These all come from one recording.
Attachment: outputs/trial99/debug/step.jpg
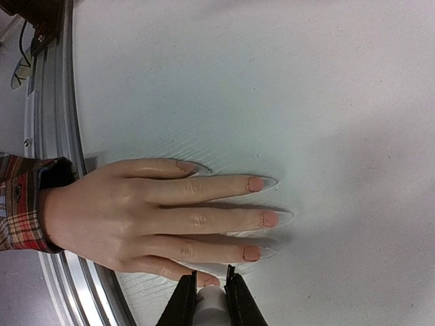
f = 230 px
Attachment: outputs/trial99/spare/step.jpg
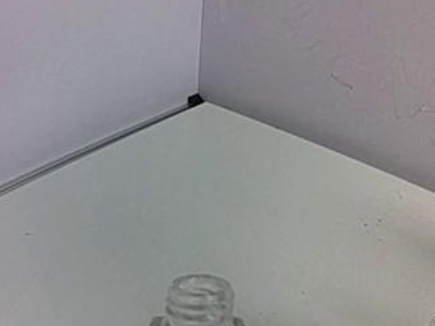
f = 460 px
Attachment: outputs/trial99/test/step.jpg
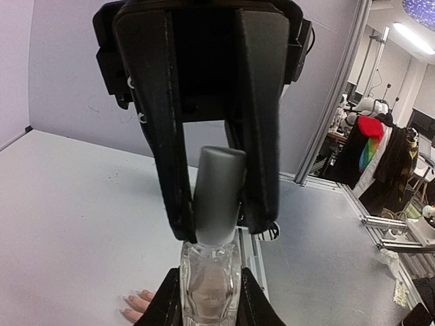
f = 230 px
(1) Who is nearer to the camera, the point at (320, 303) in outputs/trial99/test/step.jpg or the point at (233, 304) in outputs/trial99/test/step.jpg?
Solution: point at (233, 304) in outputs/trial99/test/step.jpg
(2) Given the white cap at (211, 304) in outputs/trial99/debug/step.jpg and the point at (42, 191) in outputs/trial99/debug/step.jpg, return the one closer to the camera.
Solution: white cap at (211, 304) in outputs/trial99/debug/step.jpg
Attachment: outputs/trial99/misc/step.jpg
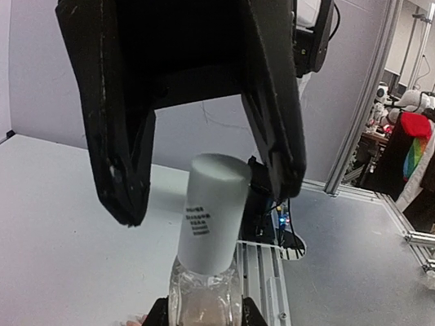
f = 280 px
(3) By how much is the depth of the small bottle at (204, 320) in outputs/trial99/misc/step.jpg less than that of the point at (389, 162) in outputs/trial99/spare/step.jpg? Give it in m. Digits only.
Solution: 0.680
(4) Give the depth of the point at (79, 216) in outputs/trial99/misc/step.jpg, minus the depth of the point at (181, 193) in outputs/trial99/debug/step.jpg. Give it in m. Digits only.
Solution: 0.357
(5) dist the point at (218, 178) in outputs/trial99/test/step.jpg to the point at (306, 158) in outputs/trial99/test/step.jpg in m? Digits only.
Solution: 0.772
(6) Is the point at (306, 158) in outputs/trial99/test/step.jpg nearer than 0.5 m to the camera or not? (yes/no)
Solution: No.
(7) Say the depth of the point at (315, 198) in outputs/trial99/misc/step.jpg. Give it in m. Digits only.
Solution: 0.754
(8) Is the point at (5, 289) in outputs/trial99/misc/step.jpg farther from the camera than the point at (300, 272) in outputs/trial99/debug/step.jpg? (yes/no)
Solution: Yes.
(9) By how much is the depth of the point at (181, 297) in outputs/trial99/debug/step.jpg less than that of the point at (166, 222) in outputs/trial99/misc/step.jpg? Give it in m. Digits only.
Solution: 0.489
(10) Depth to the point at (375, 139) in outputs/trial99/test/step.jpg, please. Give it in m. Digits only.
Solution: 1.119
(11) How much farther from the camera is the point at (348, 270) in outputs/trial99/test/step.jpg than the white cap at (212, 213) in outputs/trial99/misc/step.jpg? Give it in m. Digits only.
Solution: 0.392
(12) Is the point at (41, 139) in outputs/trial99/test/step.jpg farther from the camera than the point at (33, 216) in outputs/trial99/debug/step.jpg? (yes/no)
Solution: Yes.
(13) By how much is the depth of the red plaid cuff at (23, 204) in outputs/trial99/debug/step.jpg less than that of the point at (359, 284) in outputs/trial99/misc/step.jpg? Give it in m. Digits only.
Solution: 0.327
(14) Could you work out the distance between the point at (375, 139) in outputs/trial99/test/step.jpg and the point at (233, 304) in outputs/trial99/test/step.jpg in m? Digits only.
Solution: 1.423
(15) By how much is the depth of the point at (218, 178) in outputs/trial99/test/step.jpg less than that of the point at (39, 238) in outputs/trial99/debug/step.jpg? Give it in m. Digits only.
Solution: 0.080
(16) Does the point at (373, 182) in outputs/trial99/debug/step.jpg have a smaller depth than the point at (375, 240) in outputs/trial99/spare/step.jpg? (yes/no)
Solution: Yes.
